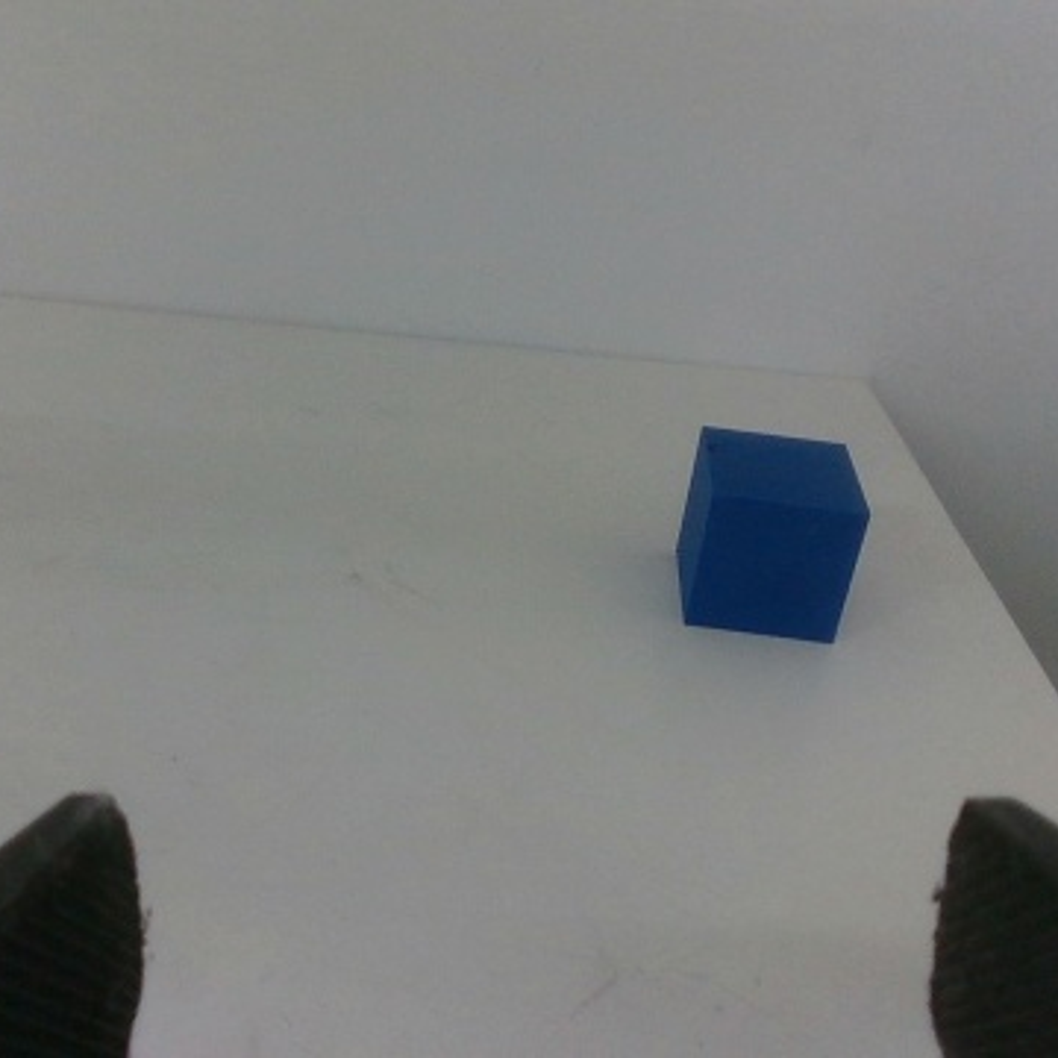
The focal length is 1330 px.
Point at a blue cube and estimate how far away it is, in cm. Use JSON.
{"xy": [774, 530], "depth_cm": 43.1}
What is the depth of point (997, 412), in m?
0.683
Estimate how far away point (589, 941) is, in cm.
32.7
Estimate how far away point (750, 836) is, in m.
0.368
